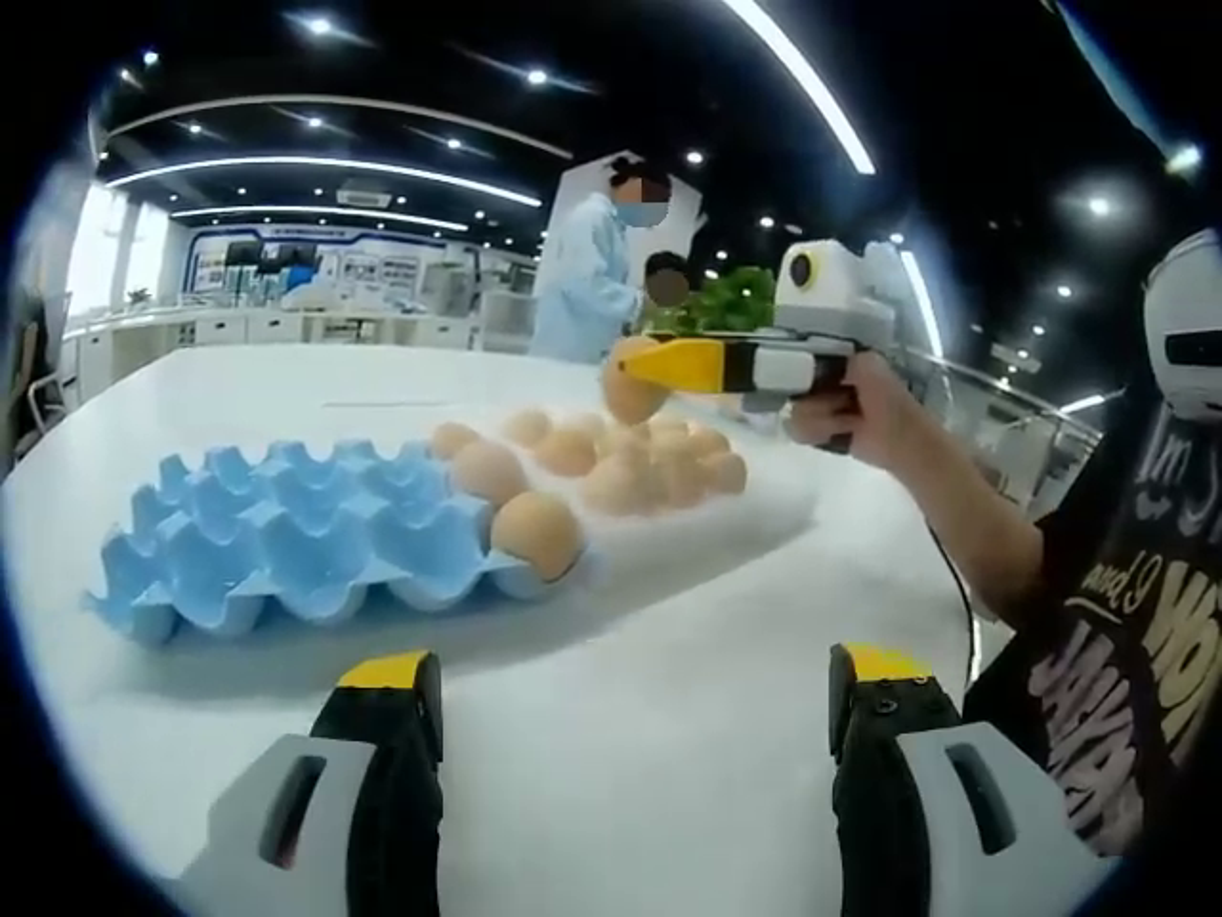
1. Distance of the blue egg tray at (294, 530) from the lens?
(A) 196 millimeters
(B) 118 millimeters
(B) 118 millimeters
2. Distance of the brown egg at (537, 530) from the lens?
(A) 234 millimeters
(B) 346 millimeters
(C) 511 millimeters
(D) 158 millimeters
(D) 158 millimeters
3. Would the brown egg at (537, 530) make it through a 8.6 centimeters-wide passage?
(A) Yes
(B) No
(A) Yes
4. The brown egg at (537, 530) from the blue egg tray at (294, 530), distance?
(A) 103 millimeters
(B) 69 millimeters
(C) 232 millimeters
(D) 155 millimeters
(A) 103 millimeters
